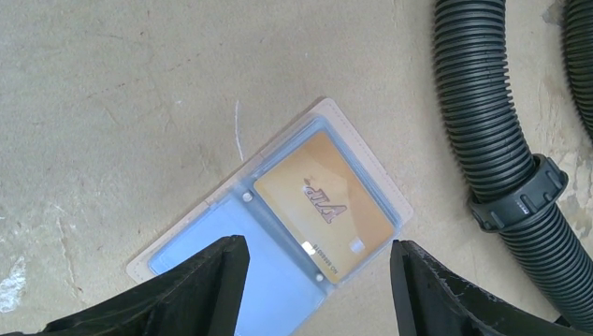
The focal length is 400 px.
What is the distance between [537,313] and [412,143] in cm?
20.2

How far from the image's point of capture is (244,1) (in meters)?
0.251

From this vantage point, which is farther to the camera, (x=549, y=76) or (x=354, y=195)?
(x=549, y=76)

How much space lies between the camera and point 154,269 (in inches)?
9.55

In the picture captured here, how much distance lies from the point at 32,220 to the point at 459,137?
10.27 inches

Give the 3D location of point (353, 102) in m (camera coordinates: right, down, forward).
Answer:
(0.039, -0.044, 0.273)

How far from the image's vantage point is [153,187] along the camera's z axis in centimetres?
24.2

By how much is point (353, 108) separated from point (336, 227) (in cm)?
8.2

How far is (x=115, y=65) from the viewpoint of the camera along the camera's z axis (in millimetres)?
233

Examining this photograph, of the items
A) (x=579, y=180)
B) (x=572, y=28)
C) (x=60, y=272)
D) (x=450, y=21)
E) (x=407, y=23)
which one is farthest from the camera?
(x=579, y=180)

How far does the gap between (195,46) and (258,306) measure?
0.536ft

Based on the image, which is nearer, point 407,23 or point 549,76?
point 407,23

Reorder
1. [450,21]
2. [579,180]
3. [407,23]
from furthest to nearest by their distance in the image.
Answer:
1. [579,180]
2. [407,23]
3. [450,21]

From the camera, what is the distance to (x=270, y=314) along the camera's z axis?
26.1 cm

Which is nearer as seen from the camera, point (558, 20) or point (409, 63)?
point (409, 63)

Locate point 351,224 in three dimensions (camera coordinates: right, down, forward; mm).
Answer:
(36, 37, 261)

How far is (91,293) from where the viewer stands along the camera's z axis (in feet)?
0.772

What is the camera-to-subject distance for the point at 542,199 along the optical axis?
0.256 m

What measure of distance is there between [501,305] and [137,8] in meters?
0.234

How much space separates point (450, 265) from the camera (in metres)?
0.303

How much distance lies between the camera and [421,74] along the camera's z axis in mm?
287

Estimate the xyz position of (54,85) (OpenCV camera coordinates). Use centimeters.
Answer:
(-12.6, -4.3, 22.6)
